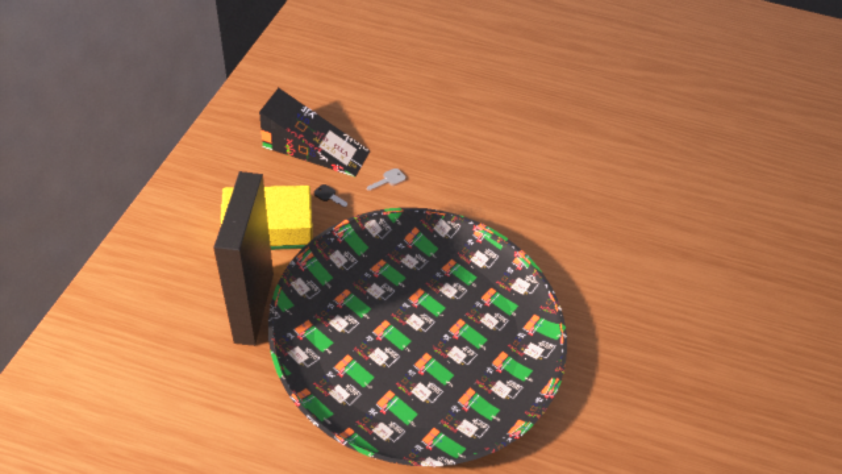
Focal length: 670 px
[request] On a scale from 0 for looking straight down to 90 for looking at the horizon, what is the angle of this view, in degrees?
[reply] Approximately 40°
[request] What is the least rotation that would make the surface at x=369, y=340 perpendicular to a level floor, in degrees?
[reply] Approximately 90°
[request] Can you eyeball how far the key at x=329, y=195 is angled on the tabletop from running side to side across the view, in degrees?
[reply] Approximately 35°
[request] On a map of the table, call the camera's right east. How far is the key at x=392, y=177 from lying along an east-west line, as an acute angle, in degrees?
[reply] Approximately 36°
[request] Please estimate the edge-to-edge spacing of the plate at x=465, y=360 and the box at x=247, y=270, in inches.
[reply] Approximately 0.4 in
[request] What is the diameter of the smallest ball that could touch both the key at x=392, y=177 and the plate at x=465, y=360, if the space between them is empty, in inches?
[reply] Approximately 2.2 in
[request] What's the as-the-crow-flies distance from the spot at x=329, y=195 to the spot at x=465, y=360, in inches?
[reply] Approximately 9.5 in
